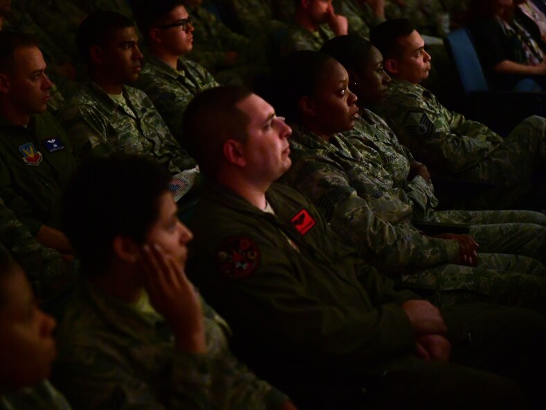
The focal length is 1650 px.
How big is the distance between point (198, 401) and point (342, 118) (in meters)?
2.11

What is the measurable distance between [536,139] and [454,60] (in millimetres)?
2029

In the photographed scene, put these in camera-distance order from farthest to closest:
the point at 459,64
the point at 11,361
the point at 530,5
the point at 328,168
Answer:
the point at 530,5 > the point at 459,64 > the point at 328,168 > the point at 11,361

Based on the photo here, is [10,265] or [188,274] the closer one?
[10,265]

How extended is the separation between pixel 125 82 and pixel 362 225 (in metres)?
2.11

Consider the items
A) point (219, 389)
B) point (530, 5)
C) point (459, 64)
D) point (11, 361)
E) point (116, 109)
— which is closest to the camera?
point (11, 361)

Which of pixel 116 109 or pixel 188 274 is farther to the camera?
pixel 116 109

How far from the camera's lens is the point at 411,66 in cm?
643

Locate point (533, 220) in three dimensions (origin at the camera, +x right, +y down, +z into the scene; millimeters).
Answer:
(870, 51, 5529)

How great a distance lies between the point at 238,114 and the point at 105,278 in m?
0.95

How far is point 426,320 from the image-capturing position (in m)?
3.73

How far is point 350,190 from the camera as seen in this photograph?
4292 mm

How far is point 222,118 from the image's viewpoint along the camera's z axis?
3.63m

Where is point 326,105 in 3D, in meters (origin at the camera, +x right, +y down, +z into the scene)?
(0.15, -0.28, 4.64)

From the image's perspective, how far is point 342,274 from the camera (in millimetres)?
3759

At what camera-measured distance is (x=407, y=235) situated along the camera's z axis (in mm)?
4412

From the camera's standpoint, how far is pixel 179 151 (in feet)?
20.9

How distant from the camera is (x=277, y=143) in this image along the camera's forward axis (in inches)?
144

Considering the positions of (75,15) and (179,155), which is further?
(75,15)

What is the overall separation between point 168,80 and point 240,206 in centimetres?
348

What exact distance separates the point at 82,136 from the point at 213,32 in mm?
4223

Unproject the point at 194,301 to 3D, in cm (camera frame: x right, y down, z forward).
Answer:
(-13, 16, 268)

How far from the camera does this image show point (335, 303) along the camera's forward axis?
3.58 m
